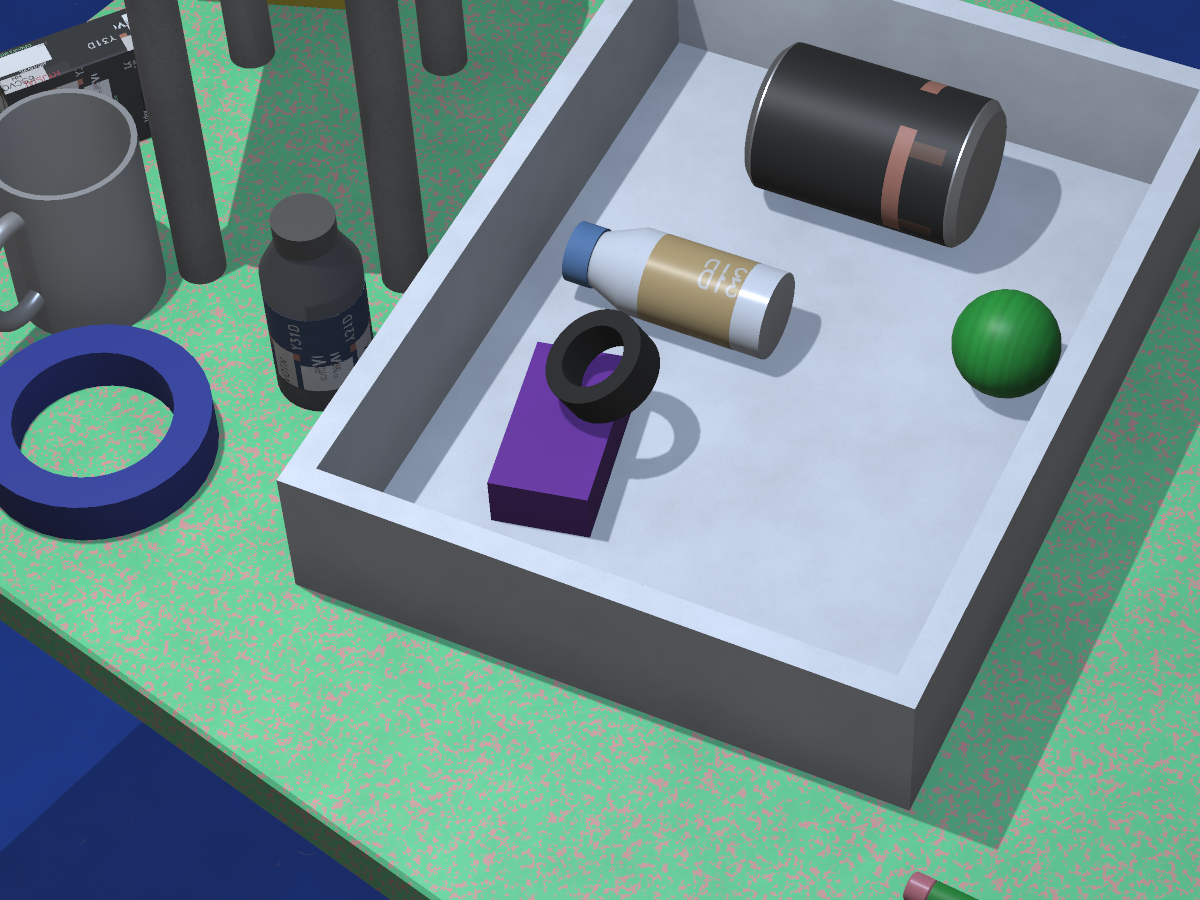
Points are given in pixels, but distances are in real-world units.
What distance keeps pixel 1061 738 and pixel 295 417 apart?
1.295ft

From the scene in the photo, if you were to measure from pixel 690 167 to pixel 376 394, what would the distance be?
0.25 metres

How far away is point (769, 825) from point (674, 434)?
0.22m

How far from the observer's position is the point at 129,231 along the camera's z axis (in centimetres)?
159.1

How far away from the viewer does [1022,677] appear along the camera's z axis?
1477 mm

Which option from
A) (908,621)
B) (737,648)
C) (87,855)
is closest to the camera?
(737,648)

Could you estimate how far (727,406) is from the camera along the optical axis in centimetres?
157.9

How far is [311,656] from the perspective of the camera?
1.50 meters

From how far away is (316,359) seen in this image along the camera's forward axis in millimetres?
1563

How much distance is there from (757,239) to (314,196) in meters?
0.24

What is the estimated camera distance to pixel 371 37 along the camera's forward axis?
150.7 cm

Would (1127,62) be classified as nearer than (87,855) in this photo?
Yes

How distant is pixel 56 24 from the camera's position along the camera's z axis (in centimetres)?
287.1

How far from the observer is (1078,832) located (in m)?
1.43

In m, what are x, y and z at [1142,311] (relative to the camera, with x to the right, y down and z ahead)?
(0.253, -0.065, 1.571)

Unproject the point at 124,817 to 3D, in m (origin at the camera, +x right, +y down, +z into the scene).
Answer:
(-0.332, 0.257, 2.352)

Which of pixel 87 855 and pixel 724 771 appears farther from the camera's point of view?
pixel 87 855
